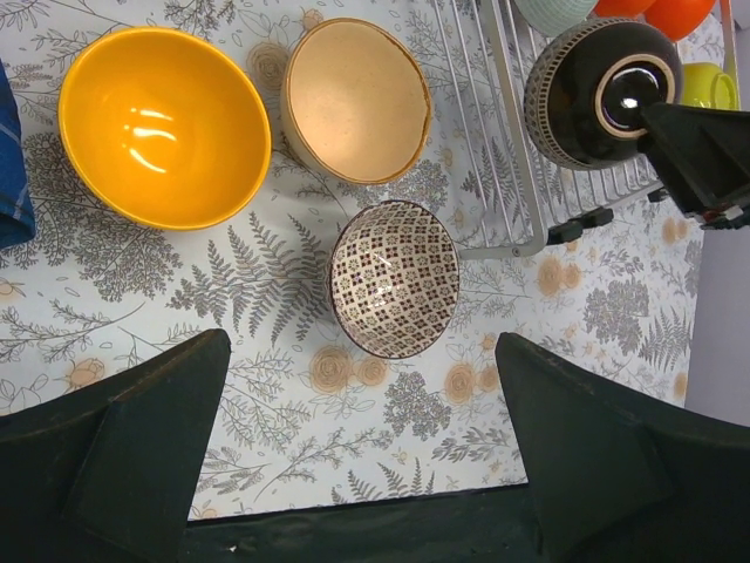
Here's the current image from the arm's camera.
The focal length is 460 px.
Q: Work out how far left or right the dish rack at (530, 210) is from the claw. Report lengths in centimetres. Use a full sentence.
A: The lateral shift required before the jaws line up with the dish rack is 13.2 cm to the right.
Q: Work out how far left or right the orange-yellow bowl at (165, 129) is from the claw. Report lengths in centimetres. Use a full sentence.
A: The lateral shift required before the jaws line up with the orange-yellow bowl at (165, 129) is 12.4 cm to the left.
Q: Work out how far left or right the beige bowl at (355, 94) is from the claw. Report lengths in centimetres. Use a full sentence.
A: The lateral shift required before the jaws line up with the beige bowl at (355, 94) is 0.8 cm to the left.
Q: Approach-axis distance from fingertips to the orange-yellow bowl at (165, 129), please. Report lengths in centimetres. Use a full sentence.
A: The remaining forward travel before the fingers are even with the orange-yellow bowl at (165, 129) is 17.4 cm.
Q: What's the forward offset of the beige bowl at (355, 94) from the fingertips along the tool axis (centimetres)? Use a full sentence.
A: The along-axis distance from the fingertips to the beige bowl at (355, 94) works out to 24.6 cm.
